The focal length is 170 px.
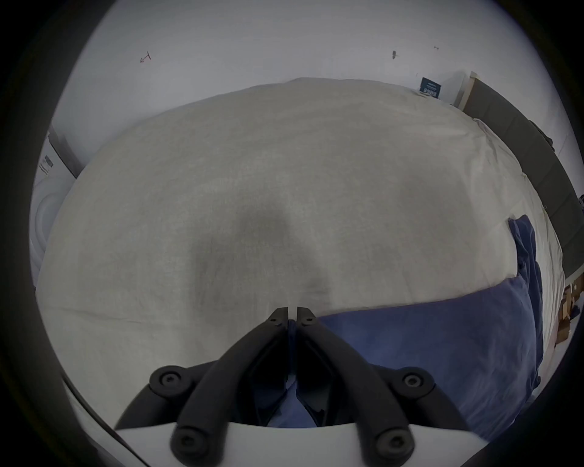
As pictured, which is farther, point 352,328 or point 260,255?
point 260,255

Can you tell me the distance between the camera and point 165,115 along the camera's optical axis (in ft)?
1.265

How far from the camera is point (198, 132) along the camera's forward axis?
0.843 ft

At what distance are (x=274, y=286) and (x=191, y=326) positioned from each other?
77 millimetres

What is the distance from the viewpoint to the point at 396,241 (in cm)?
14.3

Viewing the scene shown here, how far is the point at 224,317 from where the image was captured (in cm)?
11.5

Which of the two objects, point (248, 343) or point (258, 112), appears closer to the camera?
point (248, 343)

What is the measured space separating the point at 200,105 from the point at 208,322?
22.63 inches

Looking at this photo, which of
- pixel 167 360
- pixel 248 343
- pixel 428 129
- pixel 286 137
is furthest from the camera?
pixel 428 129

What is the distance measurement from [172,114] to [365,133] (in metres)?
0.574

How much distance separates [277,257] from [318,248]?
0.034 metres

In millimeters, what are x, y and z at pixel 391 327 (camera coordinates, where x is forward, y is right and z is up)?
(108, 78, -74)

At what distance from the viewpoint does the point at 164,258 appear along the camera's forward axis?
0.136m

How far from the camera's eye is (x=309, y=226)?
15.2 cm

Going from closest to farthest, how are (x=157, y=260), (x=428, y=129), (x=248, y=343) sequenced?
(x=248, y=343)
(x=157, y=260)
(x=428, y=129)

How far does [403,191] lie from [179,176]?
28.3 centimetres

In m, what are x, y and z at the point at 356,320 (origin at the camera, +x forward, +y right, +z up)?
(0.114, 0.048, -0.065)

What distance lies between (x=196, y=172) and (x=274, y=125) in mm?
145

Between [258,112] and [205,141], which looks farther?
[258,112]

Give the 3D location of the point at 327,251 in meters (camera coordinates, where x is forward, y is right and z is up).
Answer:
(0.141, 0.029, -0.014)

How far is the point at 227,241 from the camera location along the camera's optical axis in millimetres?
145

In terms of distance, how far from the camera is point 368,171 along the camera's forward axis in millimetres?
186

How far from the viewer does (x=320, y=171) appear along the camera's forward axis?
0.609 feet
